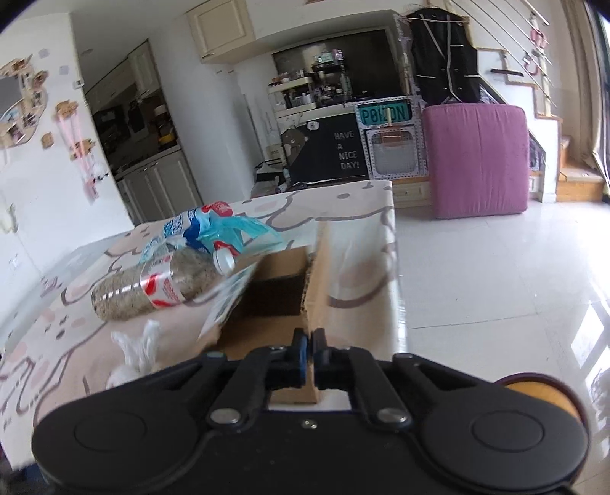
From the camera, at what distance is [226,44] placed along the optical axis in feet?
4.88

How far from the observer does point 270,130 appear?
2.27m

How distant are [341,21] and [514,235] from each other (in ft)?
5.95

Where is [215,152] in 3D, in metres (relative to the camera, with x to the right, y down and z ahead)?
(-0.766, -0.885, 2.043)

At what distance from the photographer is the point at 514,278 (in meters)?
1.17

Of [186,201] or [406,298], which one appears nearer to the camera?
[406,298]

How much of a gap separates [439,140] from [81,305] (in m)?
1.83

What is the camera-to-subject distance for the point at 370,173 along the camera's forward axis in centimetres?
192.8

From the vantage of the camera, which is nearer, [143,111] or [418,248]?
[418,248]

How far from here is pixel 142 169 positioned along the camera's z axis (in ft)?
7.37

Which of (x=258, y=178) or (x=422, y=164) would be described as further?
(x=258, y=178)

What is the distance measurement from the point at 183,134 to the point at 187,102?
0.28 metres

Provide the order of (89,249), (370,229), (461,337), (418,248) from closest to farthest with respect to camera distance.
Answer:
1. (370,229)
2. (89,249)
3. (461,337)
4. (418,248)

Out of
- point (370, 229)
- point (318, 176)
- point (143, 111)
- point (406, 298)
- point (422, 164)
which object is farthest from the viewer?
point (143, 111)

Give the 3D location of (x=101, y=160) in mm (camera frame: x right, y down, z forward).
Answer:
(-1005, -499, 1015)

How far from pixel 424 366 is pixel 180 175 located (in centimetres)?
259.0

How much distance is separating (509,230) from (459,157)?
0.56m

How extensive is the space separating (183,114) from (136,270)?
2117mm

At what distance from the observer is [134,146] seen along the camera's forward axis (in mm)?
2576

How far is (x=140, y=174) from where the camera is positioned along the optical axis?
7.472ft

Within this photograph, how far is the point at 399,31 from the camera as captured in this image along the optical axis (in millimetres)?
1271

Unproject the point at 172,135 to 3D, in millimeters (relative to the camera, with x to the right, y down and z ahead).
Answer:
(-1211, -1119, 2068)

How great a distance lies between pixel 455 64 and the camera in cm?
127.2
